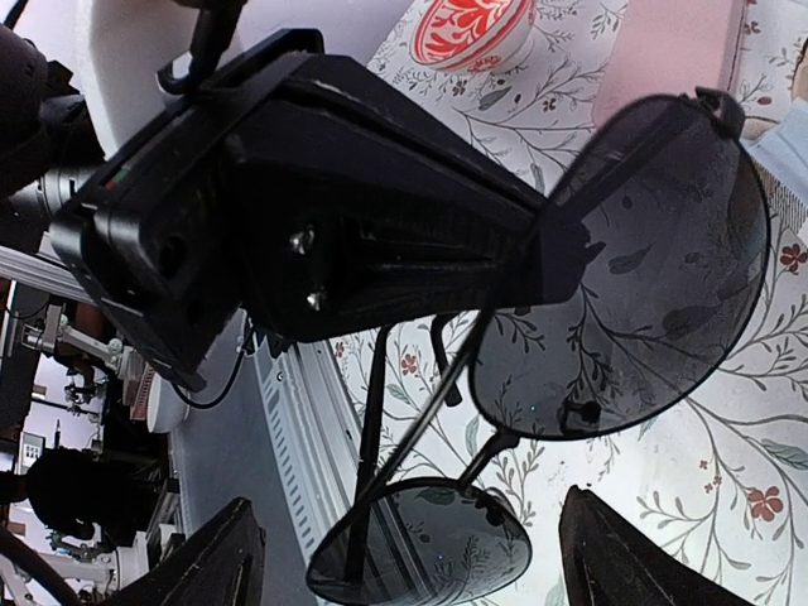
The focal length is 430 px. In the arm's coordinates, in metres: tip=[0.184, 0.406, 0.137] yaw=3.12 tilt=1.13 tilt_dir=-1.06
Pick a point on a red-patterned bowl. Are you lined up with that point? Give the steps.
Red-patterned bowl: at (461, 34)
Where the gripper would land, going straight down: (613, 491)
Error right in the image ≈ -0.024 m
Error up in the image ≈ 0.352 m
Image right, in the arm's axes = (cos(yaw), sin(yaw)) = (cos(3.12), sin(3.12)) = (-1.000, 0.022)
Image up, in the arm's axes = (-sin(yaw), cos(yaw)) = (-0.022, -1.000)
Move = error right · image right + error up · image up = -0.024 · (-1.000, 0.022) + 0.352 · (-0.022, -1.000) = (0.016, -0.353) m
Target = tip + move = (0.184, 0.406) + (0.016, -0.353) = (0.200, 0.053) m
Length of the move = √(0.016² + (-0.353)²) = 0.353 m
Lined up (within 0.02 m)? 0.353 ≥ 0.02, so no
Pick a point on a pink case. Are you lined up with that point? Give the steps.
Pink case: at (677, 47)
Where the gripper would land, going straight down: (613, 491)
Error right in the image ≈ 0.108 m
Error up in the image ≈ 0.191 m
Image right, in the arm's axes = (cos(yaw), sin(yaw)) = (cos(3.12), sin(3.12)) = (-1.000, 0.022)
Image up, in the arm's axes = (-sin(yaw), cos(yaw)) = (-0.022, -1.000)
Move = error right · image right + error up · image up = 0.108 · (-1.000, 0.022) + 0.191 · (-0.022, -1.000) = (-0.112, -0.189) m
Target = tip + move = (0.184, 0.406) + (-0.112, -0.189) = (0.072, 0.217) m
Length of the move = √((-0.112)² + (-0.189)²) = 0.220 m
Lined up (within 0.02 m)? 0.220 ≥ 0.02, so no
